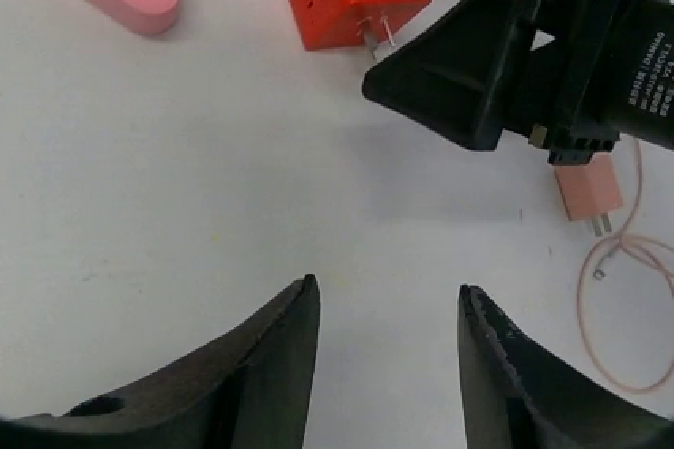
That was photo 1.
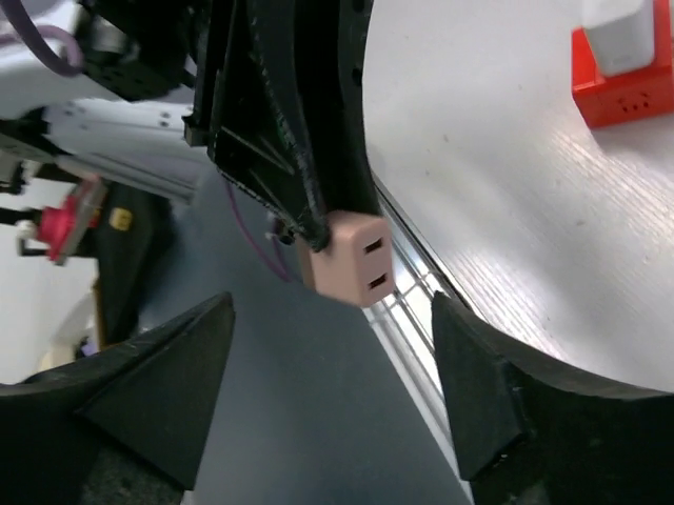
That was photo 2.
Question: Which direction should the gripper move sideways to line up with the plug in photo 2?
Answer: right

